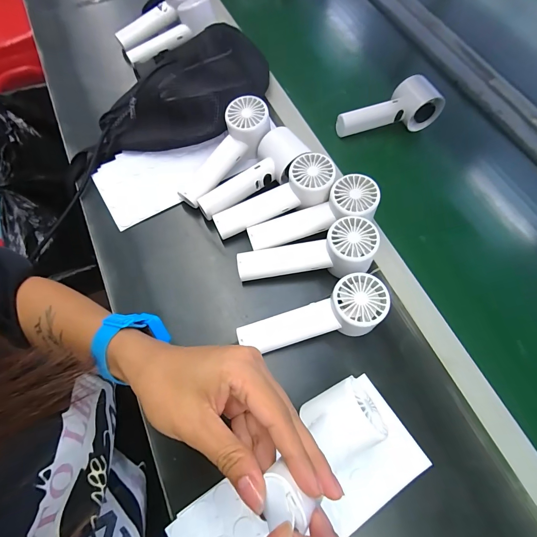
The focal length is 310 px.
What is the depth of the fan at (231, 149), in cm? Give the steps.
Edges: (260, 99), (191, 206)
Real size ~ 16.4 cm
Size in pixels = sqrt((260 - 191)**2 + (206 - 99)**2) = 127 px
Distance from the camera = focal length * real size / size in pixels = 310 * 16.4 / 127 = 40.0 cm
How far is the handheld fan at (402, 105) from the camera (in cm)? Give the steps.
Edges: (338, 137), (433, 86)
Real size ~ 15.8 cm
Size in pixels = sqrt((433 - 338)**2 + (137 - 86)**2) = 108 px
Distance from the camera = focal length * real size / size in pixels = 310 * 15.8 / 108 = 45.4 cm
